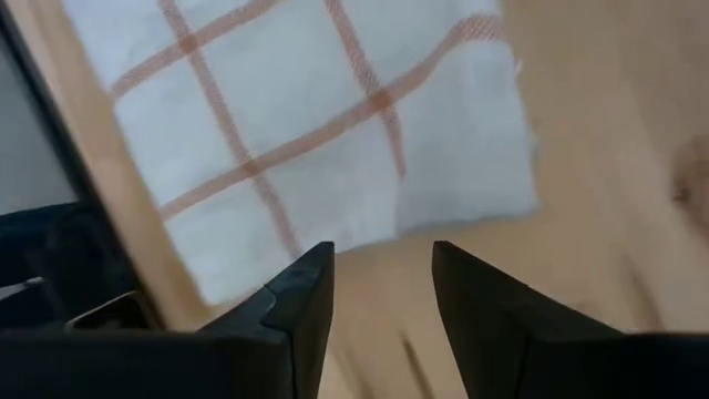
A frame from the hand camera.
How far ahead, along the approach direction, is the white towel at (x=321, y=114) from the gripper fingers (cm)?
8.6
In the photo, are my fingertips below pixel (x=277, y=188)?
yes
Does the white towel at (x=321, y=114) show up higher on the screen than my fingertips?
yes
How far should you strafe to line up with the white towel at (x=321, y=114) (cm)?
left 2.6
